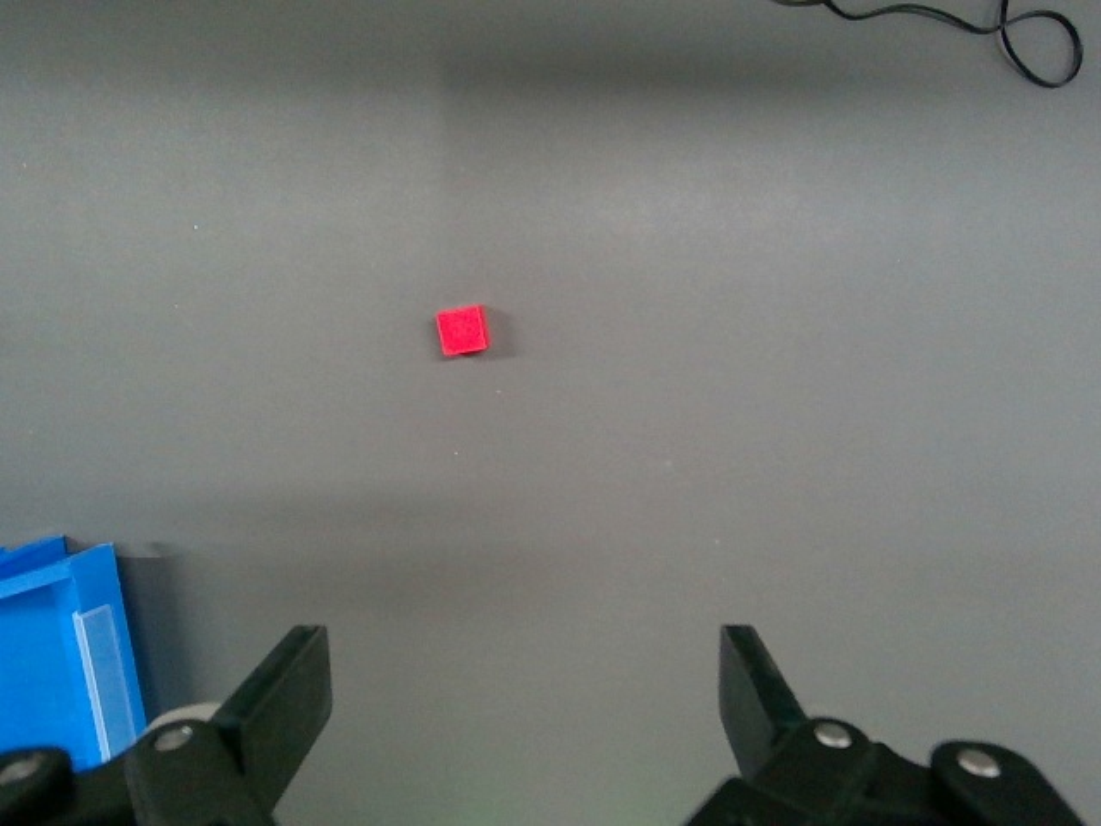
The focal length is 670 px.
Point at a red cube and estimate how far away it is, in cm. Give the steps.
Position in the image: (460, 332)
Edges: (439, 335), (488, 327)
Apparent size = sqrt((488 - 439)**2 + (335 - 327)**2) = 50 px
Physical size ~ 4.3 cm
Distance = focal length * physical size / apparent size = 670 * 4.3 / 50 = 57.6 cm
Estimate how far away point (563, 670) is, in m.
0.630
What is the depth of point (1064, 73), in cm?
54.4
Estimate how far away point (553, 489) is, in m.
0.603
